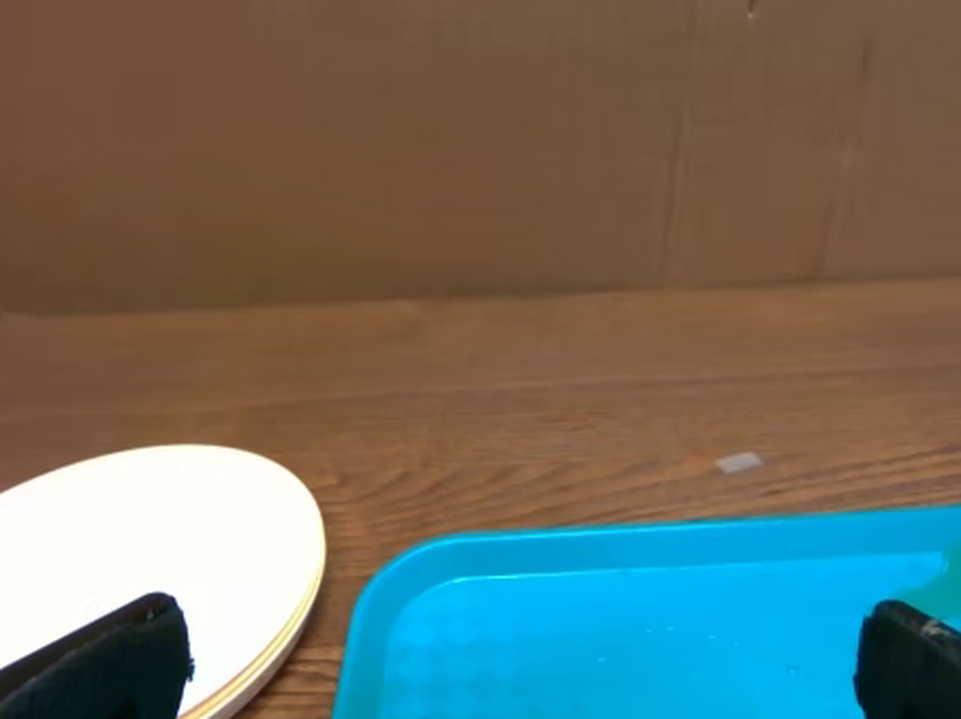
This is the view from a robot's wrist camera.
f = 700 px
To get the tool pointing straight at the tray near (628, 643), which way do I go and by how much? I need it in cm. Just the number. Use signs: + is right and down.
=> (4.4, 15.1)
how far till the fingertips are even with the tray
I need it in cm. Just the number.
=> 14.2
